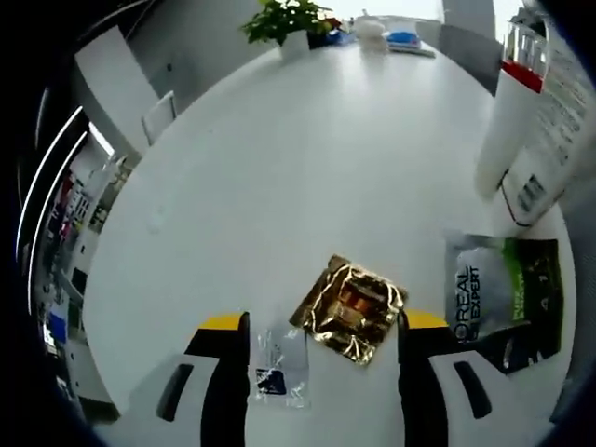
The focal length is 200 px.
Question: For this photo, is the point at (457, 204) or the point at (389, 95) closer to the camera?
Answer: the point at (457, 204)

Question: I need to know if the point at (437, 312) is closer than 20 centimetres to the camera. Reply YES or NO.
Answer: YES

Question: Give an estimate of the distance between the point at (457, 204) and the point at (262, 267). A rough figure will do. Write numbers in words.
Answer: eighteen centimetres

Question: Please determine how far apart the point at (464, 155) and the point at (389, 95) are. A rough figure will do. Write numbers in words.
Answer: seventeen centimetres

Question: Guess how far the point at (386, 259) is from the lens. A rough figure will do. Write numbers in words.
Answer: fourteen centimetres

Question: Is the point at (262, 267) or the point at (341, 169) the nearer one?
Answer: the point at (262, 267)

